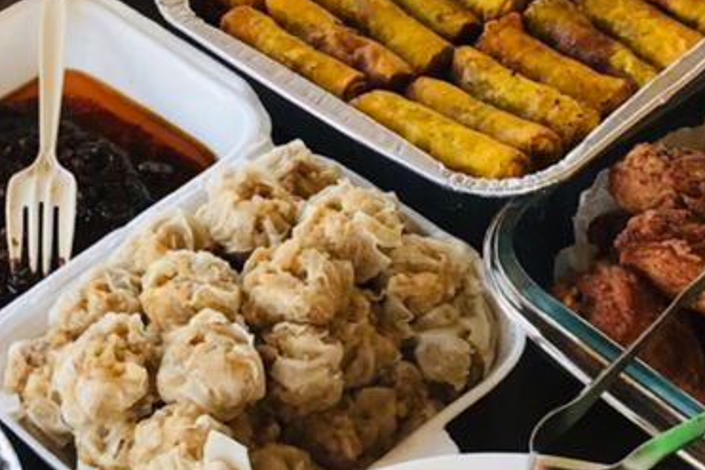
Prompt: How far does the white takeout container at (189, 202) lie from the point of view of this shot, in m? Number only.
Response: 0.91

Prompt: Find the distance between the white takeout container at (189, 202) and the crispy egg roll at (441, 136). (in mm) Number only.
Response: 120

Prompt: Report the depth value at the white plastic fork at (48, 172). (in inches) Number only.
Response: 37

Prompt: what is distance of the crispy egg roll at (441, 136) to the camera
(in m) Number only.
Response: 0.97

